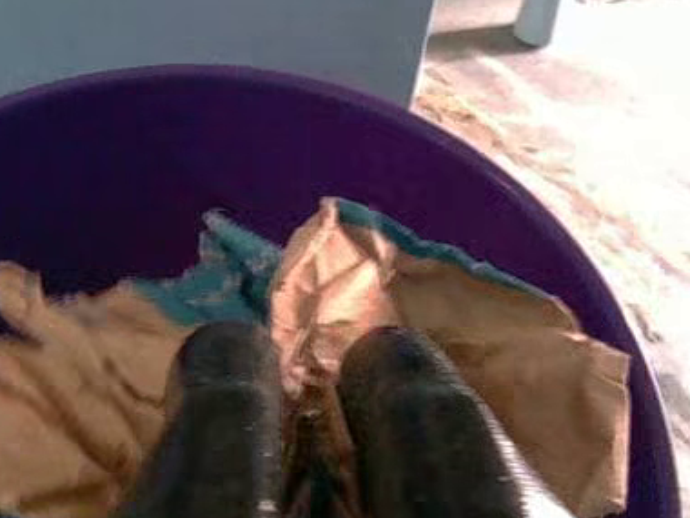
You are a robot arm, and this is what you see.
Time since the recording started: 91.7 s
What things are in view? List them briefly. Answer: Purple tub, crumpled brown and teal material, dark gripper fingers, pale panel, floor
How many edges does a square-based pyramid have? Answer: Eight edges
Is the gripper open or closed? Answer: Partly open
Need depth of pixel (558, 277) from the camera. Answer: Roughly 265 mm
closest to cam between the paper at (489, 353) and pixel (623, 113)? Answer: The paper at (489, 353)
Checking: how far is pixel (275, 382) from pixel (623, 113)? Answer: Roughly 1227 mm
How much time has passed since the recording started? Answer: 91.7 seconds have passed since the recording started.
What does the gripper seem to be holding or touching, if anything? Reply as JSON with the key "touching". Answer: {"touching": "crumpled brown paper-like material"}
Between the paper at (489, 353) and pixel (558, 277), what's the distance? Answer: Roughly 152 mm
